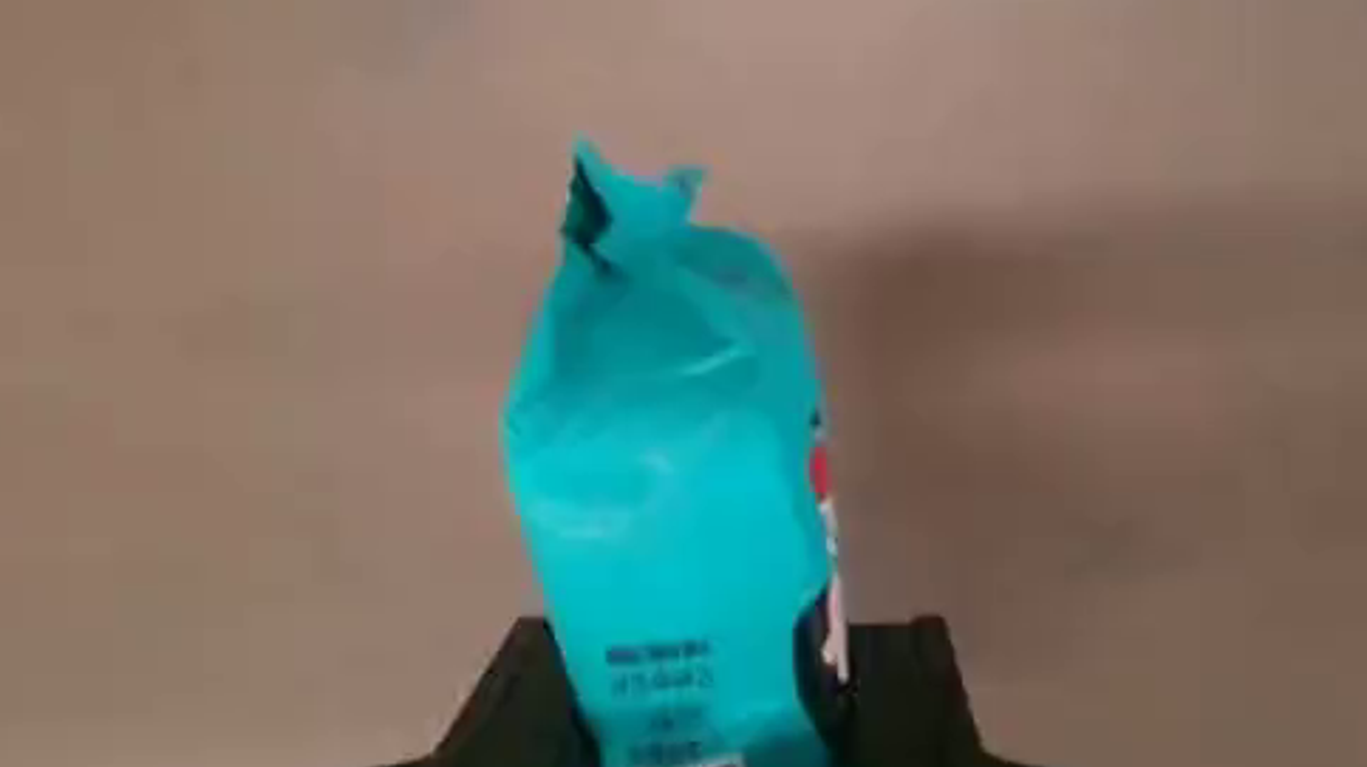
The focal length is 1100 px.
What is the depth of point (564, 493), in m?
0.104
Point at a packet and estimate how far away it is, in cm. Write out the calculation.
Pixel: (663, 417)
Edge pixels: (540, 586), (833, 553)
Apparent size = sqrt((833 - 540)**2 + (586 - 553)**2) = 295 px
True size ~ 2.9 cm
Distance from the camera = focal length * true size / apparent size = 1100 * 2.9 / 295 = 10.8 cm
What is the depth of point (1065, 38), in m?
0.259
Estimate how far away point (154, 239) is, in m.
0.291
